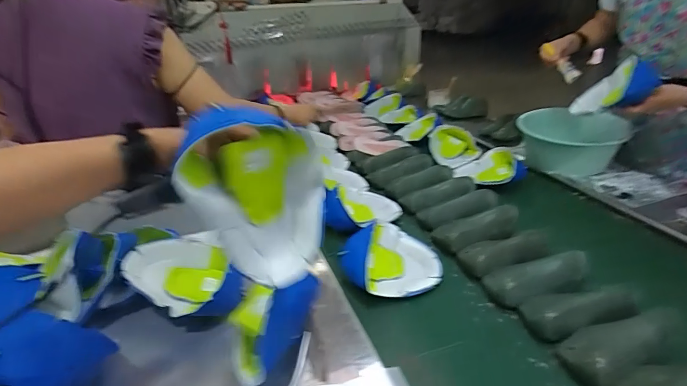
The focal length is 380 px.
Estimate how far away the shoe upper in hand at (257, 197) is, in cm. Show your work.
Endpoints: (258, 109), (258, 283)
True size ≈ 20.2 cm
Apparent size = 283 - 109 = 174 px
Distance = focal length * true size / apparent size = 380 * 20.2 / 174 = 44.1 cm
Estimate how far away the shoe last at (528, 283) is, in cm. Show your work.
Endpoints: (487, 294), (588, 263)
True size ≈ 21.5 cm
Apparent size = sqrt((588 - 487)^2 + (294 - 263)^2) = 106 px
Distance = focal length * true size / apparent size = 380 * 21.5 / 106 = 77.1 cm
